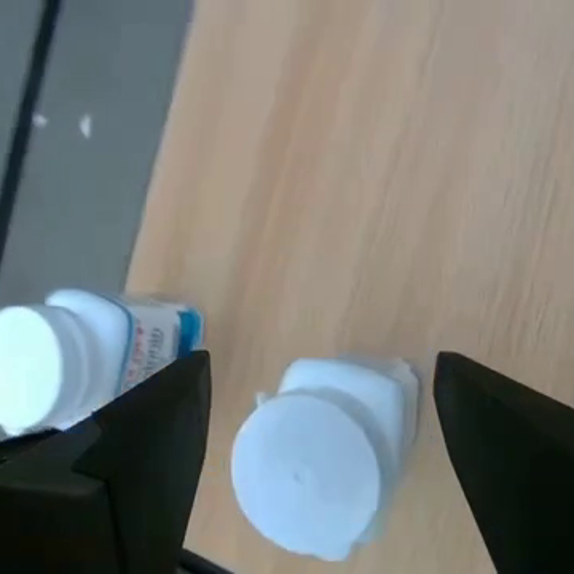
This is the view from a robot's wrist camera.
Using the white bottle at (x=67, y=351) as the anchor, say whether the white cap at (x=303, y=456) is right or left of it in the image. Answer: right
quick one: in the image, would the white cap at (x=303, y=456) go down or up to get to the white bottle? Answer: up
